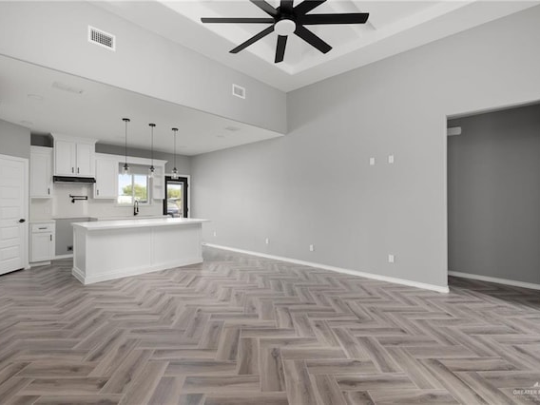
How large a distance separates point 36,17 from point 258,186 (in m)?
4.70

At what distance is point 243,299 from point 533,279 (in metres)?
4.31

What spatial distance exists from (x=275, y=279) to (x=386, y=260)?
6.21 feet

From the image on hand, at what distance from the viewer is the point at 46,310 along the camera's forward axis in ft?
10.3

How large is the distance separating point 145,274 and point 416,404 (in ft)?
14.2

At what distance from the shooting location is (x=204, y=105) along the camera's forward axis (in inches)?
172

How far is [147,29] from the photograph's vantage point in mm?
3670

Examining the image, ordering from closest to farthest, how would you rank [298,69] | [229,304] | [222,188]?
[229,304] < [298,69] < [222,188]

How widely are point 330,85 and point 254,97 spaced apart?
4.93ft

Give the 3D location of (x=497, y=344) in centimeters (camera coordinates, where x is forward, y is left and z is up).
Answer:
(253, -209, -131)

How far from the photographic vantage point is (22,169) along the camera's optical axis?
4971 millimetres

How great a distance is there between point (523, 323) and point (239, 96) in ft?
16.6

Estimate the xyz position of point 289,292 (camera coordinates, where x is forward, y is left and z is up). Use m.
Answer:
(3.93, -0.28, -1.31)

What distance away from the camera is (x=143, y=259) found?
481 centimetres

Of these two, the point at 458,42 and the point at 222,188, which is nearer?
the point at 458,42

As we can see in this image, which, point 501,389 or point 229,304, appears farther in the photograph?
point 229,304

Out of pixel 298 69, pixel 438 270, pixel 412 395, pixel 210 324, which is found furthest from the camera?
pixel 298 69

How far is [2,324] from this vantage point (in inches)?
108

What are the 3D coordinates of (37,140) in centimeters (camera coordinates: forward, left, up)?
(591, 523, 140)

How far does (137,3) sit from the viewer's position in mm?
3193

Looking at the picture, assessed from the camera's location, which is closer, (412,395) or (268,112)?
(412,395)

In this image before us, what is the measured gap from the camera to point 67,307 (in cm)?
322

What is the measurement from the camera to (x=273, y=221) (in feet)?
20.7
